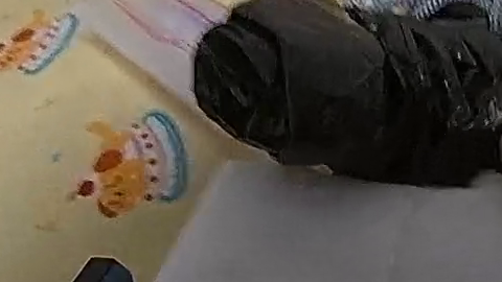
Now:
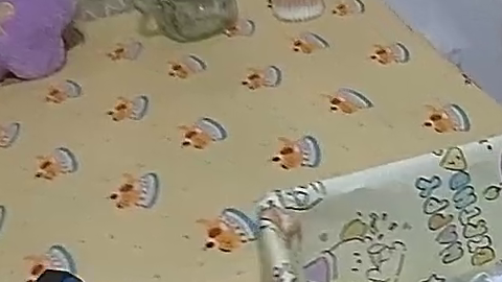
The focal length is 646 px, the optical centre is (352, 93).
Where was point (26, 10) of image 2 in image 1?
out of view
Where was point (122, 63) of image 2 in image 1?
out of view
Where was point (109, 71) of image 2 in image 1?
out of view
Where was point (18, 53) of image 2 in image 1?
out of view
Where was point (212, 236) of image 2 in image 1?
out of view
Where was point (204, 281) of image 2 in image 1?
out of view
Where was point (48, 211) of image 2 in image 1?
out of view
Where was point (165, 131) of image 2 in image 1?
out of view
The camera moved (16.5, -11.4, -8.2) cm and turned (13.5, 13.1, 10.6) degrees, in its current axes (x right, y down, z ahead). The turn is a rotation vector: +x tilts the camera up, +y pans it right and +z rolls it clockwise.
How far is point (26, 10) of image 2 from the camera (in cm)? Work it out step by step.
Same point in image 1: out of view, so can't triangulate
Depth by eye ≈ 55.0 cm
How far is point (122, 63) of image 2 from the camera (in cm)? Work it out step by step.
Same point in image 1: out of view, so can't triangulate
Depth by eye ≈ 59.3 cm
